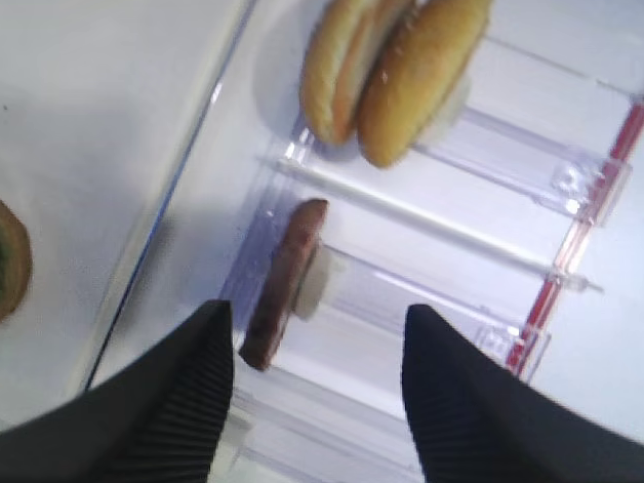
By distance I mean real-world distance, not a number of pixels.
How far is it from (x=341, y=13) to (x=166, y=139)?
14.9cm

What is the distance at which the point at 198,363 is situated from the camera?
3.60 inches

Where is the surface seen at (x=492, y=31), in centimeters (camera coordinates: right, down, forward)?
(9.8, -12.1, 28.5)

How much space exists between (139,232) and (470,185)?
7.92 inches

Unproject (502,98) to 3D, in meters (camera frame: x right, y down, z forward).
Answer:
(0.104, -0.082, 0.287)

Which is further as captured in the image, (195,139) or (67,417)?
(195,139)

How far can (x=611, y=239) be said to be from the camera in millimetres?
287

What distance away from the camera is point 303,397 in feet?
1.019

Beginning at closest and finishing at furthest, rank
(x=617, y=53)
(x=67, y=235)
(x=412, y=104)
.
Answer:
1. (x=412, y=104)
2. (x=617, y=53)
3. (x=67, y=235)

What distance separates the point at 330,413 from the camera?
1.016 feet

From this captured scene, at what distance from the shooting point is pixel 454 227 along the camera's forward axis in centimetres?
29.5

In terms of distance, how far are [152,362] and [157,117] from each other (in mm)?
247

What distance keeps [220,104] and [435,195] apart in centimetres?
14.0

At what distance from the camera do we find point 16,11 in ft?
1.005

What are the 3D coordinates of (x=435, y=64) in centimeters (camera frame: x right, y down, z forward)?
(4.5, -7.0, 19.6)

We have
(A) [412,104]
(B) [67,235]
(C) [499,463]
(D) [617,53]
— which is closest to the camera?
(C) [499,463]

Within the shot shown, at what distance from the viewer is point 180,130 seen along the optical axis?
30.3 centimetres

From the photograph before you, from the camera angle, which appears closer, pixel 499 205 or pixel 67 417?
pixel 67 417

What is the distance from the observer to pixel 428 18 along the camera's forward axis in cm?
20.1

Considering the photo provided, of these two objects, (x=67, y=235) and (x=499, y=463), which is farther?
(x=67, y=235)

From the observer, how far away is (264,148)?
0.302 m

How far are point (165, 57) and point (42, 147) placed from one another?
0.310ft

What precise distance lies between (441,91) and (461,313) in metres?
0.146
